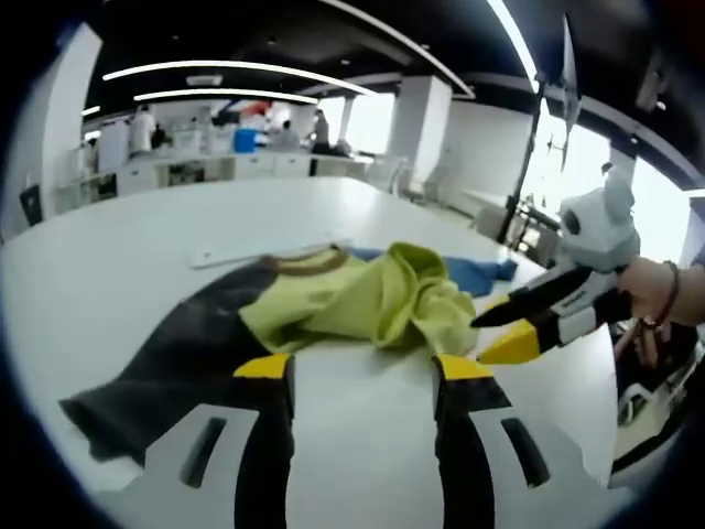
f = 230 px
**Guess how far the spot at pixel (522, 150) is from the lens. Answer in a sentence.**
From the viewpoint of this photo, the spot at pixel (522, 150) is 3.3 m away.

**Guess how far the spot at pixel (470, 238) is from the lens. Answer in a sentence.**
From the viewpoint of this photo, the spot at pixel (470, 238) is 0.6 m away.

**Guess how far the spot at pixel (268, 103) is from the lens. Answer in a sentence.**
From the viewpoint of this photo, the spot at pixel (268, 103) is 4.7 m away.

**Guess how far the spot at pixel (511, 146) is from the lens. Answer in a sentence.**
From the viewpoint of this photo, the spot at pixel (511, 146) is 3.5 m away.

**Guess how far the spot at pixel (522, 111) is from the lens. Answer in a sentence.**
From the viewpoint of this photo, the spot at pixel (522, 111) is 3.1 m away.

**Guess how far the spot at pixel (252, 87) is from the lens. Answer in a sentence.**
From the viewpoint of this photo, the spot at pixel (252, 87) is 4.5 m away.

